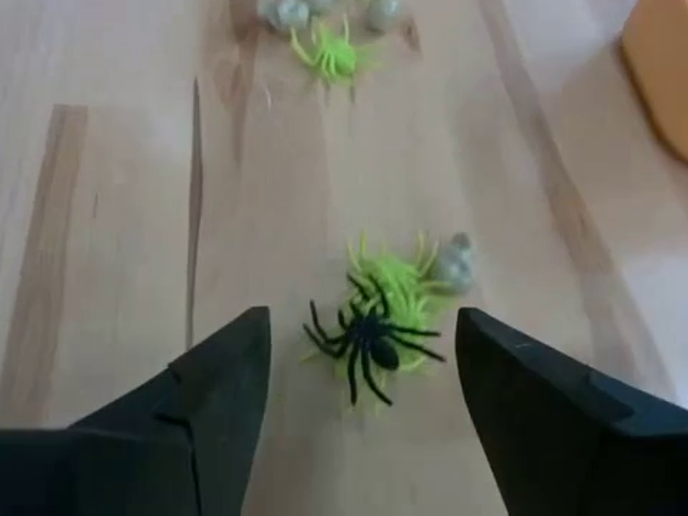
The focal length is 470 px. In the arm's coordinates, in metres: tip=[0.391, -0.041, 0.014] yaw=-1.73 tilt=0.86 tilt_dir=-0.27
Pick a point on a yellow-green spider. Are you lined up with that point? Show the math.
Yellow-green spider: at (397, 284)
Going straight down, the gripper lands at: (359, 355)
Error right in the picture ≈ 0.011 m
Error up in the picture ≈ 0.020 m
Picture right, in the arm's axes = (cos(yaw), sin(yaw)) = (cos(-1.73), sin(-1.73)) = (-0.159, -0.987)
Picture up, in the arm's axes = (-sin(yaw), cos(yaw)) = (0.987, -0.159)
Move = error right × picture right + error up × picture up = 0.011 × (-0.159, -0.987) + 0.020 × (0.987, -0.159) = (0.018, -0.014) m
Goal = tip + move = (0.391, -0.041) + (0.018, -0.014) = (0.409, -0.055) m
Distance to move = √(0.018² + (-0.014)²) = 0.023 m
Lined up (within 0.02 m)? 0.023 ≥ 0.02, so no
